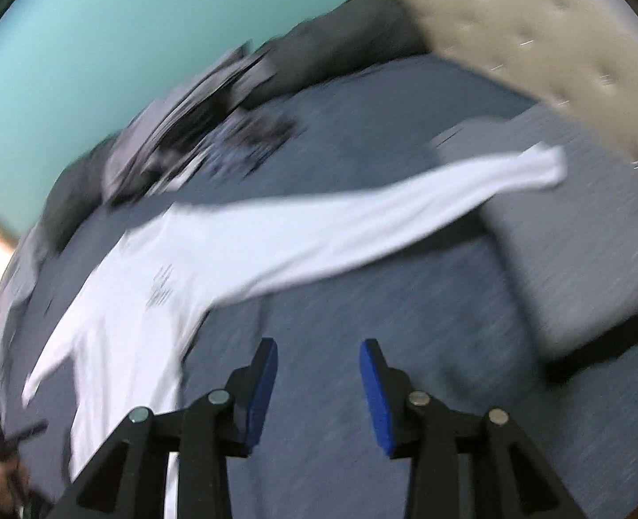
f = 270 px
Can you tell how far point x=506, y=314 is from the camera, in meters? A rough figure will do. Number only.

0.20

Can you tell how far point x=153, y=368 is from the camera, in meters? A rough figure will do. Number only.

0.32

Can you tell how far point x=399, y=222 is from the camera, in meters? A rough figure will do. Number only.

0.27

